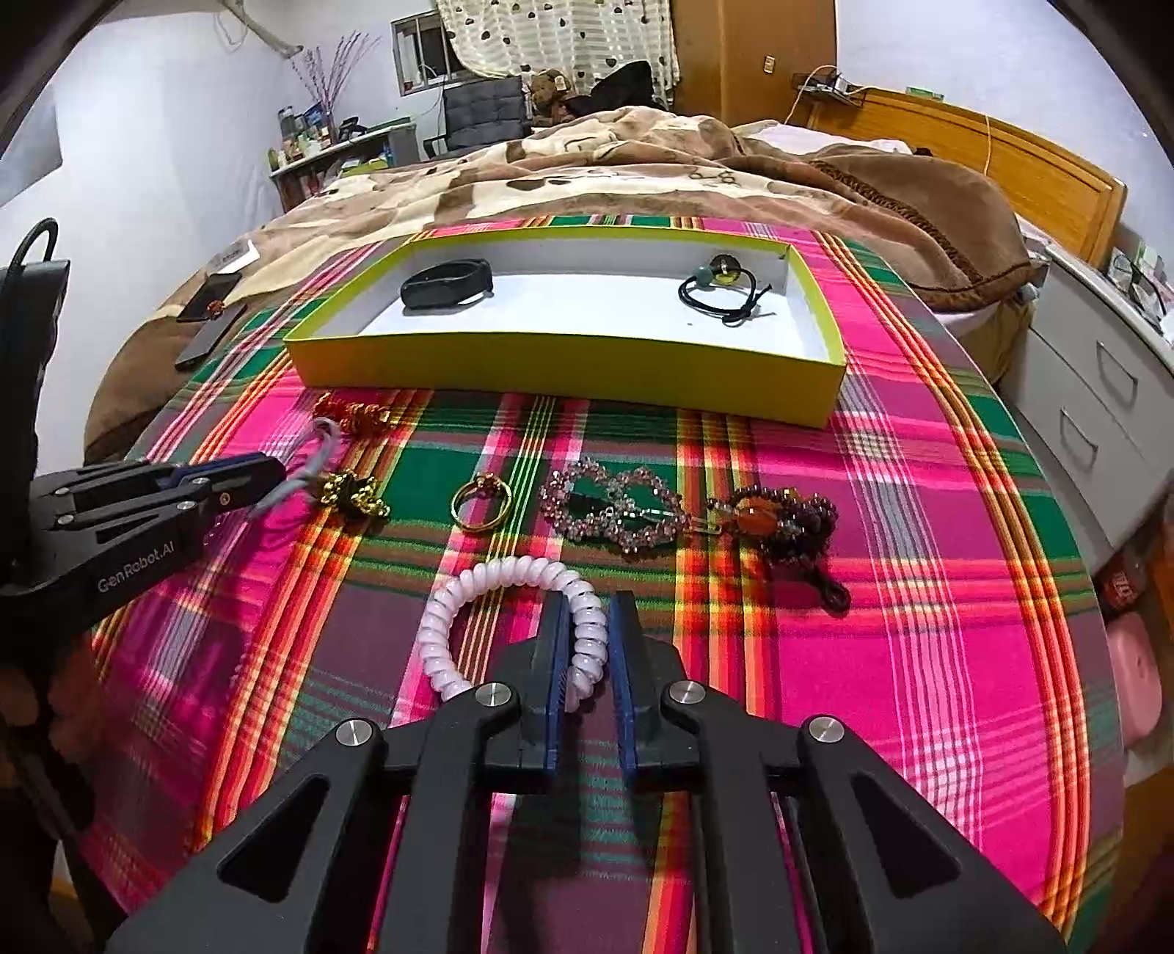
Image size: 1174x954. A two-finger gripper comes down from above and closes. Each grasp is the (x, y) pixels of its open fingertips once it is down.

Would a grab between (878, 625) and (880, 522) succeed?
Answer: No

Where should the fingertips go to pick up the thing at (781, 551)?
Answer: [[659, 556], [853, 511]]

